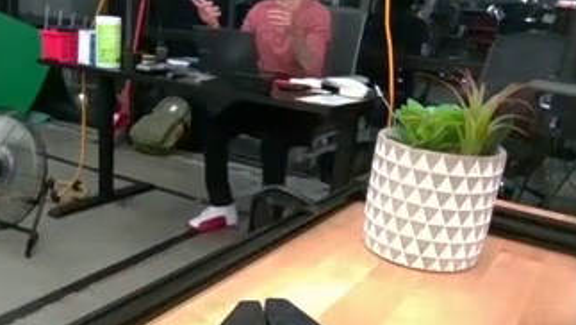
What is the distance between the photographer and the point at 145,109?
3558 millimetres

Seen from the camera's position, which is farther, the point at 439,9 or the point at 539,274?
the point at 439,9

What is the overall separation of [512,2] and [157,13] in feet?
6.679

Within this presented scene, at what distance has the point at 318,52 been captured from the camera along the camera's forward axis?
2426 mm

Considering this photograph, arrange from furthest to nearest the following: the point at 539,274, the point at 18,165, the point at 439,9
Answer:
the point at 439,9 > the point at 18,165 > the point at 539,274

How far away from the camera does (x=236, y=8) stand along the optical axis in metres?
3.628

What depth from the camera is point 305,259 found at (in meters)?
0.613

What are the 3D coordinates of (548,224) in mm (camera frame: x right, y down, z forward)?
(332, 82, 787)

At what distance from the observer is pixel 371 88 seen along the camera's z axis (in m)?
2.377

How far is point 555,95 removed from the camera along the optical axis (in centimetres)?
125.7

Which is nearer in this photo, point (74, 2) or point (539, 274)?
point (539, 274)

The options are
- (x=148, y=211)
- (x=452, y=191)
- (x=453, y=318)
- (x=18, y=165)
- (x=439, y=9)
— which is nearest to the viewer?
(x=453, y=318)

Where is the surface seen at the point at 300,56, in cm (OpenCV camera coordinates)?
(3.9, -41.7, 238.6)

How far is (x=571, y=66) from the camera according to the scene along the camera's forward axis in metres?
1.294

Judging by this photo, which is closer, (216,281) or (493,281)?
(216,281)

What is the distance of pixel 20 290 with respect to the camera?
6.581 ft

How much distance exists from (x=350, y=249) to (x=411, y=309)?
138 mm

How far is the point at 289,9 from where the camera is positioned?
2378 mm

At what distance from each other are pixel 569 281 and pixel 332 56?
1.971 metres

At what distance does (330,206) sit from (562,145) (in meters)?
0.730

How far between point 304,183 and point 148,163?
1.063 meters

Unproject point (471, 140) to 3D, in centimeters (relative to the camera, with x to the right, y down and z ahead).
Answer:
(18.2, -2.0, 61.4)

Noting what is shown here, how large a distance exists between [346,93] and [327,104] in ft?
0.879
